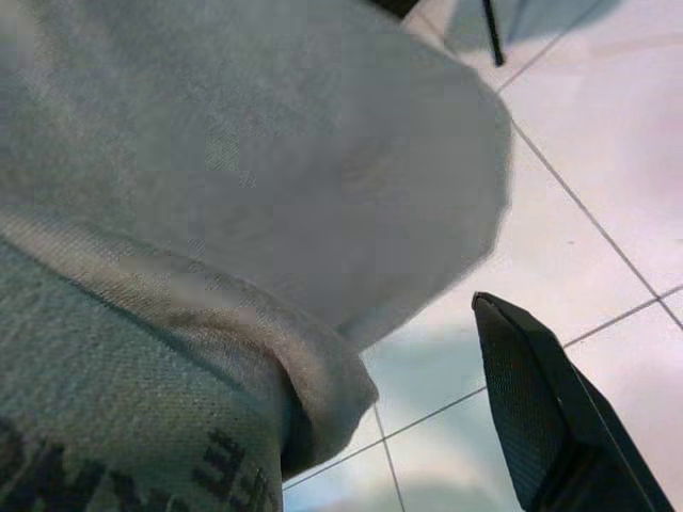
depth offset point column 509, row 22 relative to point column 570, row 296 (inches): 8.3
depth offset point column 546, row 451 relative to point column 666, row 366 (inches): -17.5
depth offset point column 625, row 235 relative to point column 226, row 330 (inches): 19.7
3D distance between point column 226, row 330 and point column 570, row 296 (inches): 25.1
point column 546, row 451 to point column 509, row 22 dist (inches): 36.8
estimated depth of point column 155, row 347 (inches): 3.2
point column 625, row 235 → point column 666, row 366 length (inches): 7.0
